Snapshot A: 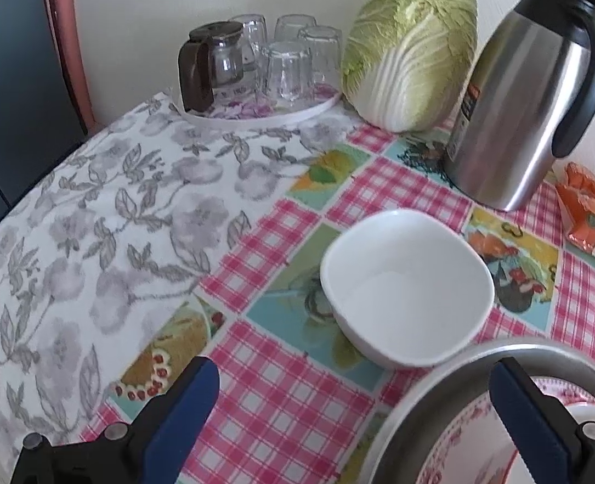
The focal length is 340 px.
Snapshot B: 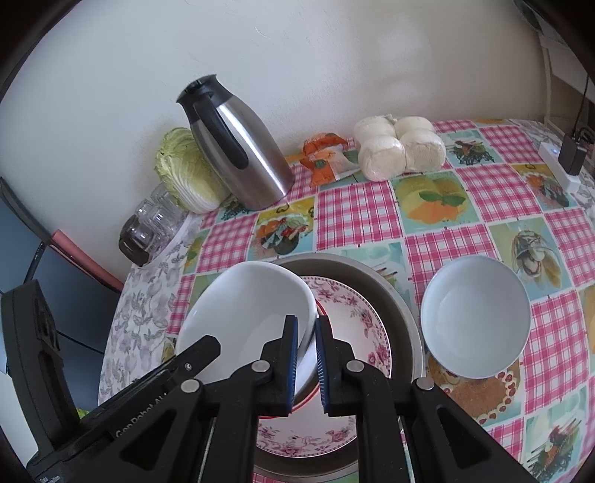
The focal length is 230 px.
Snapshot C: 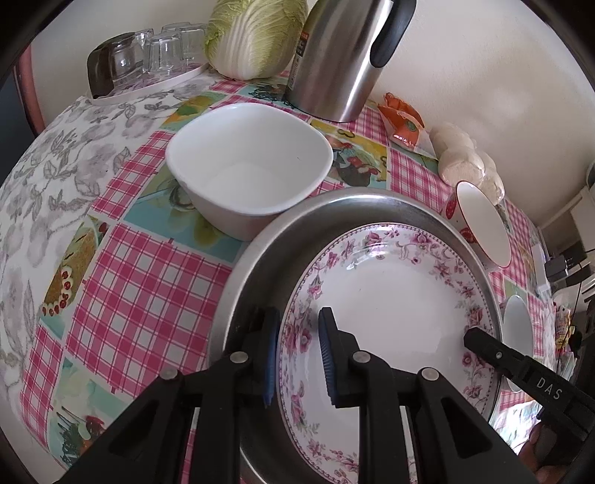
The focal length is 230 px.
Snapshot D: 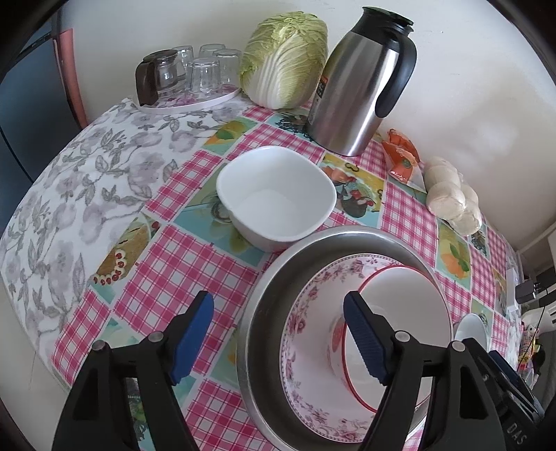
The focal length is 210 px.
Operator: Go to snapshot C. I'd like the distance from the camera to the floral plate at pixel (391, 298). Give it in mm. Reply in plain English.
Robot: 152 millimeters.
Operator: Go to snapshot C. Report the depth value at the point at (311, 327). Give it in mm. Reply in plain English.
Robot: Approximately 126 millimeters.
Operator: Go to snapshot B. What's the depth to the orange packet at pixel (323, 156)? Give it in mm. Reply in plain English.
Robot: I'd estimate 371 millimeters.
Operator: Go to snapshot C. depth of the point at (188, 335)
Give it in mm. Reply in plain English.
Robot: The depth is 140 millimeters.
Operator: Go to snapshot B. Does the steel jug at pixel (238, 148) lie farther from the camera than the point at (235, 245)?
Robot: No.
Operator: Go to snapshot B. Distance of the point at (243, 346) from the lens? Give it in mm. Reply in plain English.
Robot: That's 191 millimeters.
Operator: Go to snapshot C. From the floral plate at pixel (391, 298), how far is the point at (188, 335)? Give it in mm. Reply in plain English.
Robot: About 146 millimeters apart.
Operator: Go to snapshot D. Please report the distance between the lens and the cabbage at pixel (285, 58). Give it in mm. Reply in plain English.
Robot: It's roughly 250 millimeters from the lens.
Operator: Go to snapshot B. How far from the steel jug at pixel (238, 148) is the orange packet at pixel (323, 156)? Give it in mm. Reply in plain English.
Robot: They're about 155 millimeters apart.
